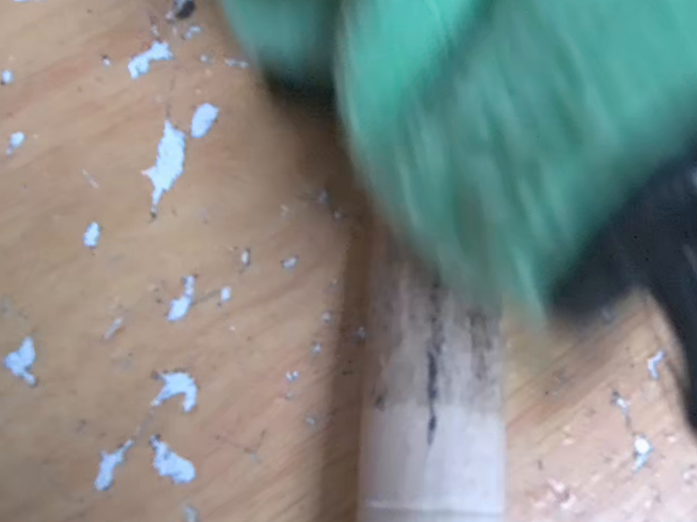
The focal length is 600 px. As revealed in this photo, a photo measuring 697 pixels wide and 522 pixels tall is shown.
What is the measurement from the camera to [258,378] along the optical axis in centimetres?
10.8

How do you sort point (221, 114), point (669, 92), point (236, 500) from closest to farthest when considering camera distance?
point (669, 92) → point (236, 500) → point (221, 114)

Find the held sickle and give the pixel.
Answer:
[433,508]

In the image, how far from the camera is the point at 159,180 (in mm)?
119

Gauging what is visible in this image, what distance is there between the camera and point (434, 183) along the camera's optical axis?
82 millimetres

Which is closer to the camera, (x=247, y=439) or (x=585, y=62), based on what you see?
(x=585, y=62)

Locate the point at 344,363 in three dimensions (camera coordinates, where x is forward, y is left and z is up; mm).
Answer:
(109, 0, -18)

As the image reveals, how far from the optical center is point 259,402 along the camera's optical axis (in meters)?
0.107

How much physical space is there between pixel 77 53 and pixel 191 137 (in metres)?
0.026

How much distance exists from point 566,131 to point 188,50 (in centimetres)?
8.3

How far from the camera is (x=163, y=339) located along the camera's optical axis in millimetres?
110

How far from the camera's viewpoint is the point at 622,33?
0.221ft

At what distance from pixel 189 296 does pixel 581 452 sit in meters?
0.076

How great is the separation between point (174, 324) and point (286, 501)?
0.035 metres

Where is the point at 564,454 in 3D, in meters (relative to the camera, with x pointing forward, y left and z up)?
(0.104, -0.040, -0.034)

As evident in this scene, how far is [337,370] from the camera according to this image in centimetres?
10.8

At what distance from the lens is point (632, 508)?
0.102 m

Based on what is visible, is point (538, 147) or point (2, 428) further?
point (2, 428)
